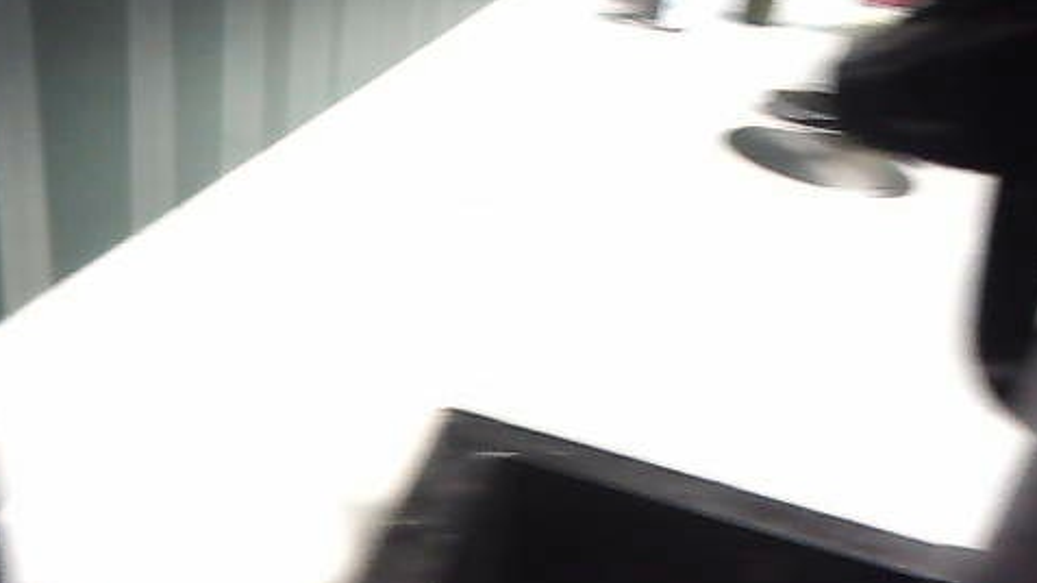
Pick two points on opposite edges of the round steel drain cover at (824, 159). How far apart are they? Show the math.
Real size ≈ 14.3 cm
Edge pixels: (728, 143), (904, 173)
Size in pixels = √((904 - 728)² + (173 - 143)²) = 179 px
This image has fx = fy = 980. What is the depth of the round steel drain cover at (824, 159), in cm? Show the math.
Depth = focal length × real size / size in pixels = 980 × 14.3 / 179 = 78.3 cm
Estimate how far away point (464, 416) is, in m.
0.399
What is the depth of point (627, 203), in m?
0.668
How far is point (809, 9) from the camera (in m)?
1.494
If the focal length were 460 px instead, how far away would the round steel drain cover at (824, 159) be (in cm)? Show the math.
Depth = focal length × real size / size in pixels = 460 × 14.3 / 179 = 36.7 cm
